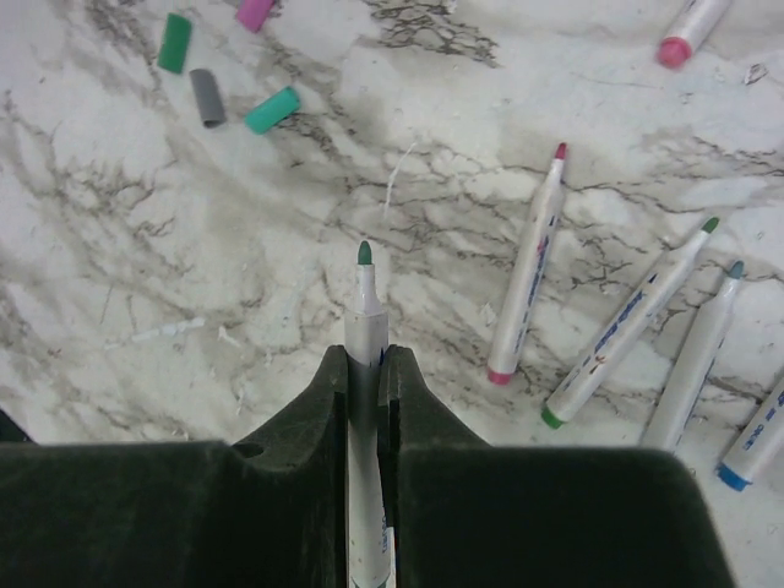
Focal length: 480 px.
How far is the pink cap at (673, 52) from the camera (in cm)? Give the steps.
Physical size ~ 1.2 cm
Endpoints: (662, 41), (683, 62)
Size in the image = sqrt((683 - 662)**2 + (62 - 41)**2) = 30 px
Distance from the camera = focal length * physical size / size in the image = 480 * 1.2 / 30 = 19.2 cm
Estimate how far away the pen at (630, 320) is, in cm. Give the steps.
Physical size ~ 11.1 cm
Endpoints: (548, 422), (714, 217)
Size in the image = sqrt((714 - 548)**2 + (422 - 217)**2) = 264 px
Distance from the camera = focal length * physical size / size in the image = 480 * 11.1 / 264 = 20.2 cm
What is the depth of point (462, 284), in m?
0.238
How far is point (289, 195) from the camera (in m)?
0.266
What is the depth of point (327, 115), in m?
0.253
